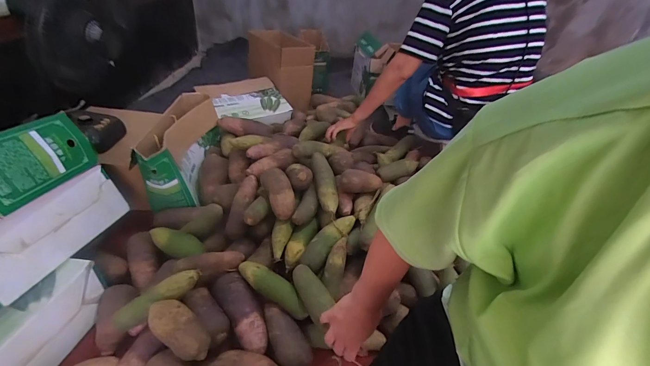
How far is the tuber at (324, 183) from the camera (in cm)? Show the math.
Opposite edges: (318, 151), (331, 213)
Physical size: about 17.7 cm
Size in pixels = sqrt((331 - 318)^2 + (213 - 151)^2) = 63 px
Focal length: about 320 px
Depth = focal length * physical size / size in pixels = 320 * 17.7 / 63 = 89.9 cm
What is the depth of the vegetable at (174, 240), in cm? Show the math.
Opposite edges: (151, 238), (205, 250)
Physical size: about 14.2 cm
Size in pixels = sqrt((205 - 151)^2 + (250 - 238)^2) = 55 px
Depth = focal length * physical size / size in pixels = 320 * 14.2 / 55 = 82.6 cm
